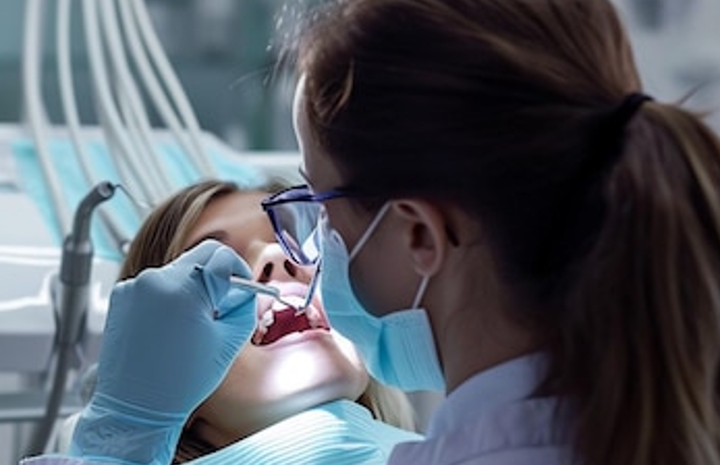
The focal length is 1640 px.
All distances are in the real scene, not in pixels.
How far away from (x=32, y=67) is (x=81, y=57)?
1.53 metres

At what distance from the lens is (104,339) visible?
4.12 feet

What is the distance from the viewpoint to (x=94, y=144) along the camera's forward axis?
6.32 ft

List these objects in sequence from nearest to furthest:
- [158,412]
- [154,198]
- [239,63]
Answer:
[158,412]
[154,198]
[239,63]

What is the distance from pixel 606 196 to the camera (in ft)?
3.14

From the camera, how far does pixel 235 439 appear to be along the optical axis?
5.08 feet

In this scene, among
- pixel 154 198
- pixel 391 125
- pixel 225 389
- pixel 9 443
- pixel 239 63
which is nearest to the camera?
pixel 391 125

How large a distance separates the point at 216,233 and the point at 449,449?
21.1 inches

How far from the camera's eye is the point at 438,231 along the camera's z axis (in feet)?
3.41

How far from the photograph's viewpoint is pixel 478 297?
1.06m

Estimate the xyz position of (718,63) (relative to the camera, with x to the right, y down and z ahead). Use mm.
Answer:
(689, -325, 3211)

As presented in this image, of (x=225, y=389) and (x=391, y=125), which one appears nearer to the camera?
(x=391, y=125)

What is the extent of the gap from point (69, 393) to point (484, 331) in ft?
2.43

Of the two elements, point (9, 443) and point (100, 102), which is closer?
point (100, 102)

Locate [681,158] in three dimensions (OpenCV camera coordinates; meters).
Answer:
(0.19, -0.04, 0.97)

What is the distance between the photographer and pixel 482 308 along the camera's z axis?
1.06 m

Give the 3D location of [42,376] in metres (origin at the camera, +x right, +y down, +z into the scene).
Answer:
(-0.34, 0.15, 1.74)

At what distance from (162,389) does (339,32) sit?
0.33 m

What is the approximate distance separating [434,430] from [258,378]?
0.44 meters

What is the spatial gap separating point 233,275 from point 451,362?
0.24m

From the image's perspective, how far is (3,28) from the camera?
3308 millimetres

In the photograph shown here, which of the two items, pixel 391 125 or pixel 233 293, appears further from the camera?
pixel 233 293

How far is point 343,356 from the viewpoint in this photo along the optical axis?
148 cm
